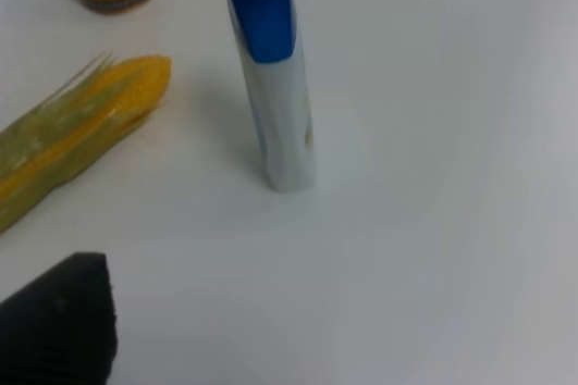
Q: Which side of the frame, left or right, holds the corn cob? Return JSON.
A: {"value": "left"}
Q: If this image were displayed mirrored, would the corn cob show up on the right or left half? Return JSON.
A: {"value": "right"}
